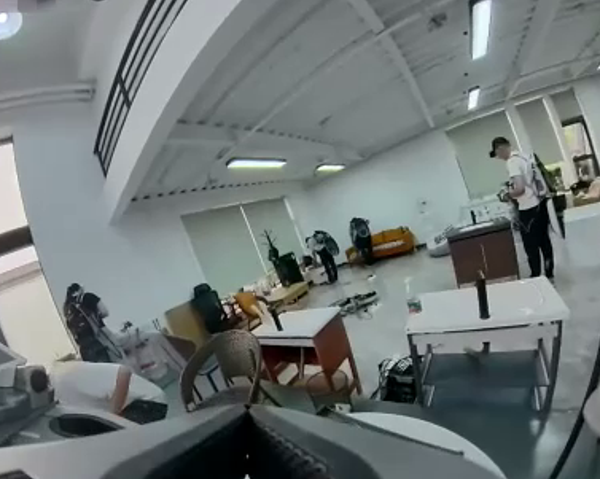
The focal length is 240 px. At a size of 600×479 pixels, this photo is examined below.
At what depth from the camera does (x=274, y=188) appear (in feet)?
20.967

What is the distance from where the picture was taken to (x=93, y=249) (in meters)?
2.743

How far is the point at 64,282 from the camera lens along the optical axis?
7.539 feet

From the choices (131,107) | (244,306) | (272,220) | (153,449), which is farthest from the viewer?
(272,220)

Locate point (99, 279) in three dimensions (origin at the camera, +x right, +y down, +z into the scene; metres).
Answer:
(-2.882, 0.467, 2.694)

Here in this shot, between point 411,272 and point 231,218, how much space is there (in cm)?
382.2

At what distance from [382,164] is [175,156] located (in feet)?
16.246

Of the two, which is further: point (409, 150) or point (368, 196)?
point (368, 196)

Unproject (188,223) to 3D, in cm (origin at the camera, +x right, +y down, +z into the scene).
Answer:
(-209.2, -36.0, 427.6)

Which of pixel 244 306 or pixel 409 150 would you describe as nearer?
pixel 244 306

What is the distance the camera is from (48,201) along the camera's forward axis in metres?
2.378

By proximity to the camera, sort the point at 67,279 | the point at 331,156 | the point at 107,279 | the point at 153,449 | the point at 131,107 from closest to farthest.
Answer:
the point at 153,449 → the point at 131,107 → the point at 67,279 → the point at 107,279 → the point at 331,156

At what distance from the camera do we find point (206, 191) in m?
4.765

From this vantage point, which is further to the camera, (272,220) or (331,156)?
(272,220)

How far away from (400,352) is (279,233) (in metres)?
4.424

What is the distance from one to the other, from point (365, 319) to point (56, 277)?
439.4 cm

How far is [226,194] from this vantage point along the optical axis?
516.0 cm

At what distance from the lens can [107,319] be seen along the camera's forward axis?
2.595 m

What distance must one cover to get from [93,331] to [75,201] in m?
2.179

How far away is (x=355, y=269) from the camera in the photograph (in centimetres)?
610.7

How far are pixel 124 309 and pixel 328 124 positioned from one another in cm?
436.4

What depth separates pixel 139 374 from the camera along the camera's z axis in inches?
88.07

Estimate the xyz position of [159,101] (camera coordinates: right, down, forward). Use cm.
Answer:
(-105.1, -116.7, 164.7)
